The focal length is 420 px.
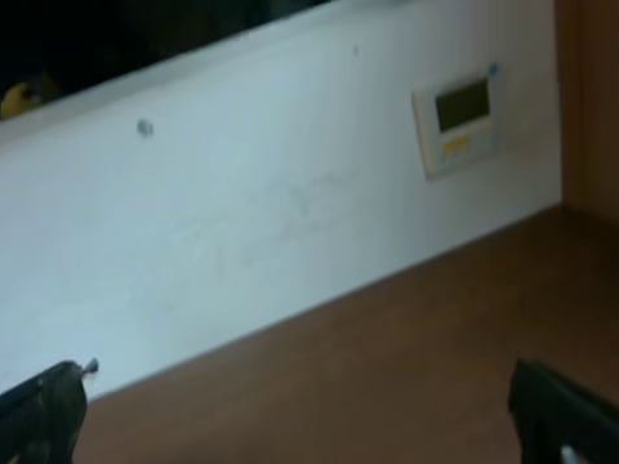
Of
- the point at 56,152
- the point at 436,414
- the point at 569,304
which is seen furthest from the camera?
the point at 569,304

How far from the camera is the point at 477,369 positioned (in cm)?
46.4

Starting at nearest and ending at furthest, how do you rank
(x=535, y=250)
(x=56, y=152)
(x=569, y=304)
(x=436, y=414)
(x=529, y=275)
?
(x=436, y=414) < (x=56, y=152) < (x=569, y=304) < (x=529, y=275) < (x=535, y=250)

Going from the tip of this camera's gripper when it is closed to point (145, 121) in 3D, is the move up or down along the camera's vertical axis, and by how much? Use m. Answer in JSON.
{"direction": "up", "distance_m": 0.166}

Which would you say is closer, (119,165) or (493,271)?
(119,165)

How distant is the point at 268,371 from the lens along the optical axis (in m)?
0.548

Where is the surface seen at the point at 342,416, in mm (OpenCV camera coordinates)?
(35, 200, 455)

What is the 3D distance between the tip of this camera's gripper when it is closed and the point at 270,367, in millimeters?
482

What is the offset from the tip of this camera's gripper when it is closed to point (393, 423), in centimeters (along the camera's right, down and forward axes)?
(9.1, 16.1, 33.8)

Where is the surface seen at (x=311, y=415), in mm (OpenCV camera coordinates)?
(2, 205, 468)

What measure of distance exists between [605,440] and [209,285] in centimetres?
55.0

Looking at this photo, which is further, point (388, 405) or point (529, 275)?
point (529, 275)

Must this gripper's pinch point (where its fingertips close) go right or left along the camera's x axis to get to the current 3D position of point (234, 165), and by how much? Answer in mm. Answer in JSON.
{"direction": "left", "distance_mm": 92}

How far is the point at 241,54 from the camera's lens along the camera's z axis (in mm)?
490

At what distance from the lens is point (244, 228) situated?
0.567 metres

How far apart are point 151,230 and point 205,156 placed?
0.392 ft

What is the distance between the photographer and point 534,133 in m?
0.641

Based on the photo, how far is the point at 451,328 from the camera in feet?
1.737

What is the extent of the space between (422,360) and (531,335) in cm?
12.5

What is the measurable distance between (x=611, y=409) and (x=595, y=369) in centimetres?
43.7

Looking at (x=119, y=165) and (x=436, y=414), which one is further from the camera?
(x=119, y=165)

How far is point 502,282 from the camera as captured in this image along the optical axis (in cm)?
57.8

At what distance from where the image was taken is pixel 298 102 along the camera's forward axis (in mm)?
528

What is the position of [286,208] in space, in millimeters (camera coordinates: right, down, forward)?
(-32, -33, 574)

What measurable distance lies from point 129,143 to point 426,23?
0.400 m

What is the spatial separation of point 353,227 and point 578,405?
21.28 inches

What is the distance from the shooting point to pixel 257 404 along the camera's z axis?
1.652 feet
